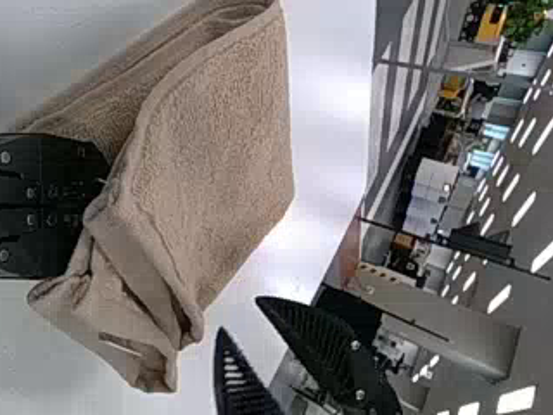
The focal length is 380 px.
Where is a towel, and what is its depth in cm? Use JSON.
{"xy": [178, 108], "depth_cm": 17.9}
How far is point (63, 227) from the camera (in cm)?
14.8
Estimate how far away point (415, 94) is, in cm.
607.0
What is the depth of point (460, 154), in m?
8.121
